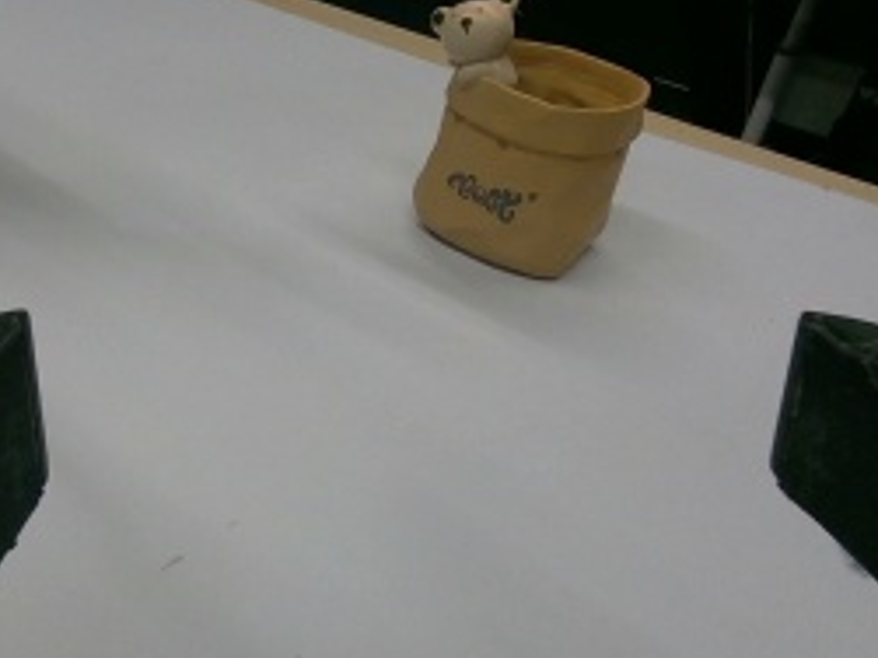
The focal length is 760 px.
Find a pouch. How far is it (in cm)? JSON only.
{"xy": [529, 166], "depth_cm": 29.2}
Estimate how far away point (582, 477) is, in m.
0.23
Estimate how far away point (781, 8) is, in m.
1.61
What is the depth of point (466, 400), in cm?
25.9
